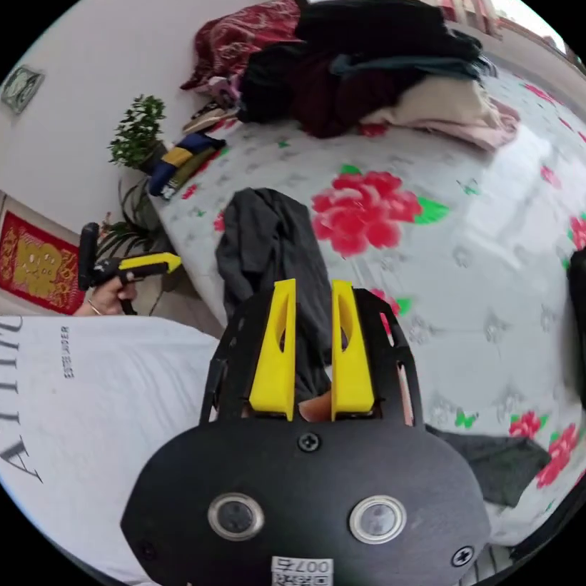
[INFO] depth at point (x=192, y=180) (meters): 0.779
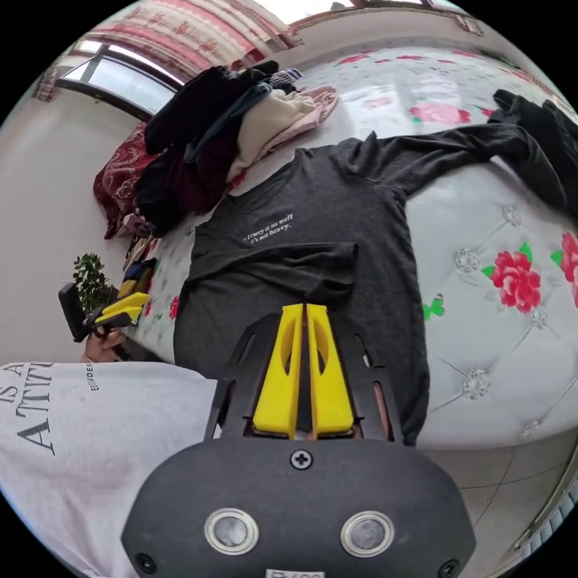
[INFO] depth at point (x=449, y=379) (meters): 0.170
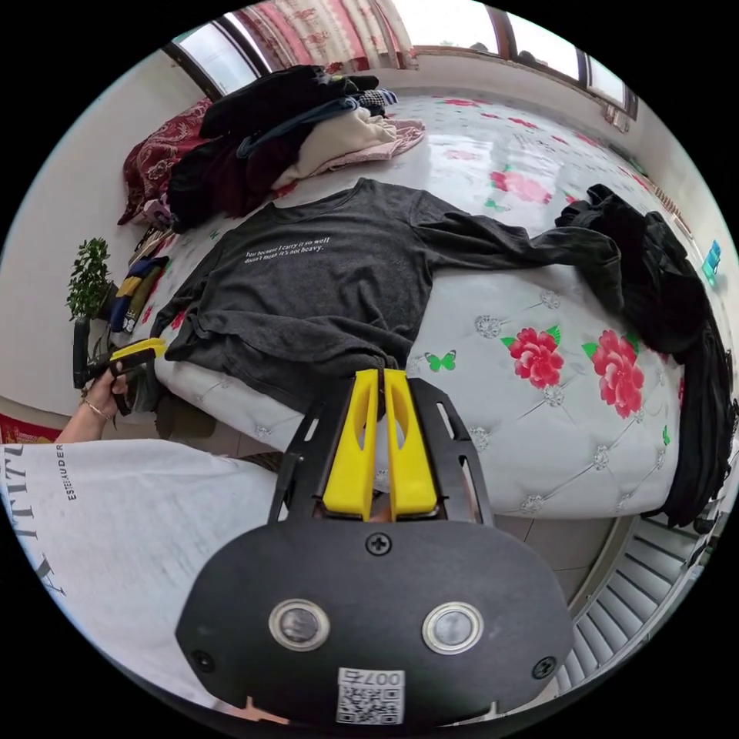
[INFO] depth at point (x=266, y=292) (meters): 0.383
